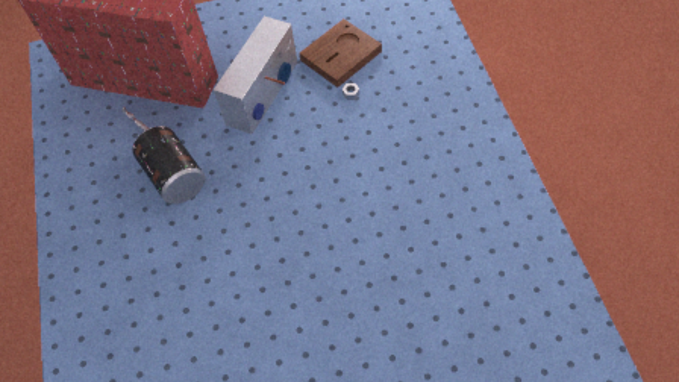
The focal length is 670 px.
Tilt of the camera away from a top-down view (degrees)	32
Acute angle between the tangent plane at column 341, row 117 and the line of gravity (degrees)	90
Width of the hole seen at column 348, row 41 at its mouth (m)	0.041
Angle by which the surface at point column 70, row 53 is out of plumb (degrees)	0
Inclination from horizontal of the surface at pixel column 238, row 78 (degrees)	0
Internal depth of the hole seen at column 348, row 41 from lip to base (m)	0.005
